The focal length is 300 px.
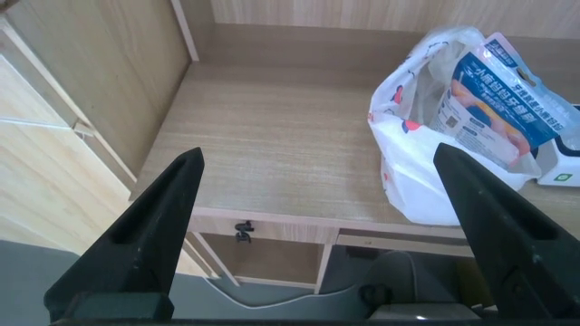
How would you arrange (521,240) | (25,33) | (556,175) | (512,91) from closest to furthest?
(521,240) < (25,33) < (512,91) < (556,175)

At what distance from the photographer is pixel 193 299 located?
1037 mm

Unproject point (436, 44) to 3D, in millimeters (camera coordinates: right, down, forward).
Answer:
(232, -195, 462)

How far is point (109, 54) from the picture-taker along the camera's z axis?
41.0 centimetres

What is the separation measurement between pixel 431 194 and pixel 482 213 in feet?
0.958

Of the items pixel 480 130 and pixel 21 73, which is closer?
pixel 21 73

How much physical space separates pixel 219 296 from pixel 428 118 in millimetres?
877

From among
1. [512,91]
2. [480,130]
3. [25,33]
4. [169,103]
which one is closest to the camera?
[25,33]

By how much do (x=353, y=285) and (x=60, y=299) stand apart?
108.0 cm

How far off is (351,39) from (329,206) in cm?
41.8

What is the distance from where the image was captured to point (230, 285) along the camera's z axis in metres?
1.056

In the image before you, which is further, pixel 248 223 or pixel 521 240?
pixel 248 223

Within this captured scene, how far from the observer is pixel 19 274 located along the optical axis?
3.679 ft

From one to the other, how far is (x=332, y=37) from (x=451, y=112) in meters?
0.353

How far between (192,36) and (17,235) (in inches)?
36.01

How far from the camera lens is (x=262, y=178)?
1.502ft

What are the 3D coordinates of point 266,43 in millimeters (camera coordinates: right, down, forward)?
(-44, -278, 655)

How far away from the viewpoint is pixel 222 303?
1.025 m

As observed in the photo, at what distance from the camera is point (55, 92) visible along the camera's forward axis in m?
0.349

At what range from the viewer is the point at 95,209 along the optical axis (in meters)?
0.603

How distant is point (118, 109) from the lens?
0.442 meters

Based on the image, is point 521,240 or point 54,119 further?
point 54,119

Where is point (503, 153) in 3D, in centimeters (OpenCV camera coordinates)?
(27.4, -2.2, 37.8)
